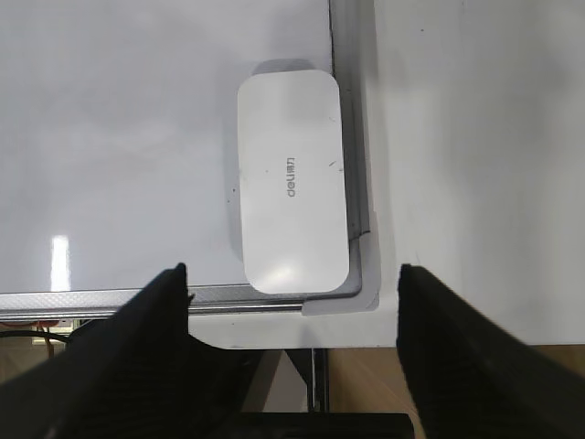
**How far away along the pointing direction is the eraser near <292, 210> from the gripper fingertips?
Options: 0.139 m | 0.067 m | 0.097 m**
0.139 m

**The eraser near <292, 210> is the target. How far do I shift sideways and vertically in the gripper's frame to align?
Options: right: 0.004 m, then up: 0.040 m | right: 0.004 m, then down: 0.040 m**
right: 0.004 m, then down: 0.040 m

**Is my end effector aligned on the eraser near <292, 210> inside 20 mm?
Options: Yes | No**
No

